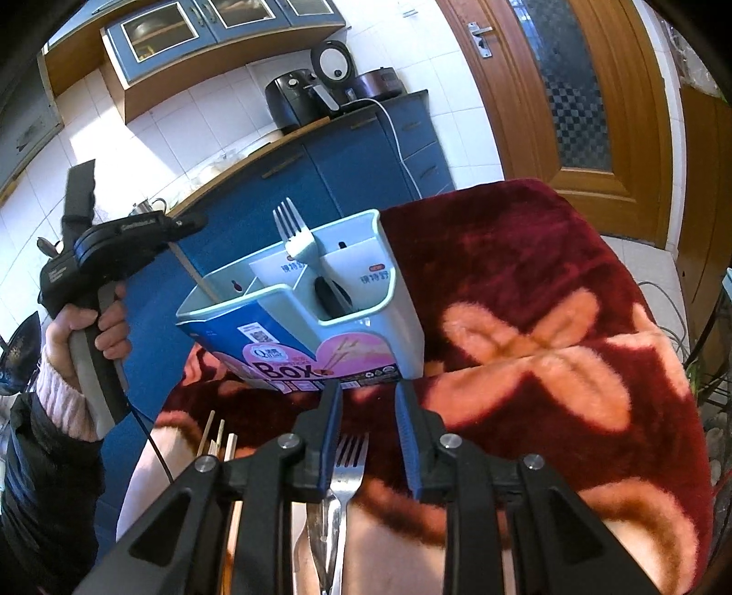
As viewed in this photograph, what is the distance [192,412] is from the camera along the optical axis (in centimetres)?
28.1

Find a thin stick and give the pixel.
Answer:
(190, 270)

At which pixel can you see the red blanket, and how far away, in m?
(526,275), 0.220 m

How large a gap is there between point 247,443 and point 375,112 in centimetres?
110.5

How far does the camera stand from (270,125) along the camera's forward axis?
1.051 meters

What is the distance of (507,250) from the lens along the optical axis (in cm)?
25.3

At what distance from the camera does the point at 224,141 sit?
0.933 metres

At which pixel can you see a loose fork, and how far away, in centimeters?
(346, 472), 15.9 centimeters

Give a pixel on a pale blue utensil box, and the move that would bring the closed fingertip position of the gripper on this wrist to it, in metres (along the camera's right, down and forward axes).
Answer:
(366, 298), offset (-0.001, -0.052, 0.095)

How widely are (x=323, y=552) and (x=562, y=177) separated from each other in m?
1.400

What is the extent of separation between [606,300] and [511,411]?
0.435ft

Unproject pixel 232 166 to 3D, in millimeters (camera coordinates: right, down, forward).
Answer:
(-342, -385, 582)

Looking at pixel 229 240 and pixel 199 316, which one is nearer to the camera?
pixel 199 316

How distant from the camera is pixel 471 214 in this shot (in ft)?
1.085

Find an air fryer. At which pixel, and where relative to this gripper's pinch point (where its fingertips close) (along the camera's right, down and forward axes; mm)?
(293, 101), offset (-281, -863, 681)

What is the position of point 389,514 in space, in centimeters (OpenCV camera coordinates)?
(1.3, 11.5, 13.5)

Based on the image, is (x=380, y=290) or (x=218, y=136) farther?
(x=218, y=136)

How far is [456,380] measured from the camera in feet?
0.596

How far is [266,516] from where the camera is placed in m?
0.050

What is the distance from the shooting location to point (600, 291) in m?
0.174

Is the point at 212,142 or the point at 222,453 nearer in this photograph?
the point at 222,453

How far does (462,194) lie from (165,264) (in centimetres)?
64.3
